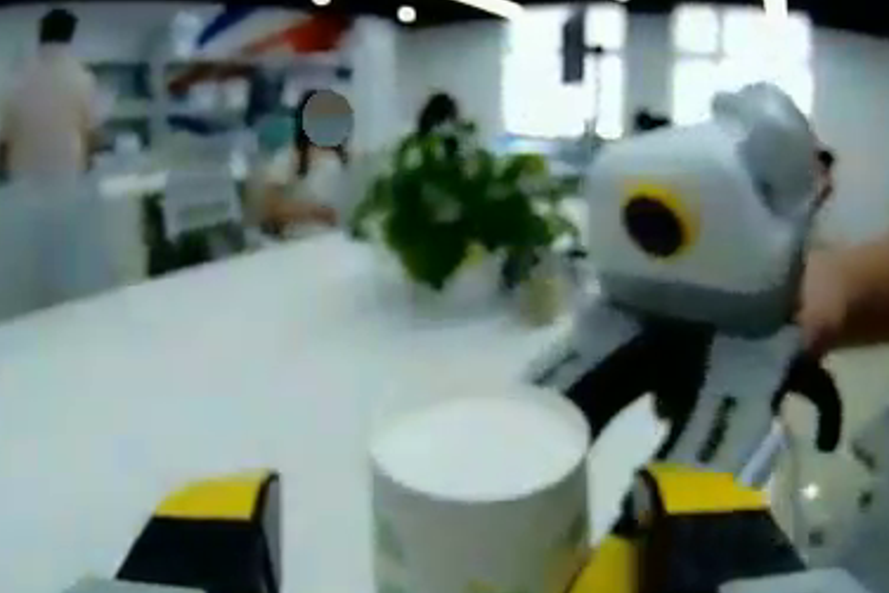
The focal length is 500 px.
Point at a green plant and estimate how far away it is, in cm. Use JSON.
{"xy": [452, 199], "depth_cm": 77.3}
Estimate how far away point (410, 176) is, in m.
0.794
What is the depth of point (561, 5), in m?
5.309
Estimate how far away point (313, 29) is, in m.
5.712
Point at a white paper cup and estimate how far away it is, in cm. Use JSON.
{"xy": [478, 476], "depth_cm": 9.9}
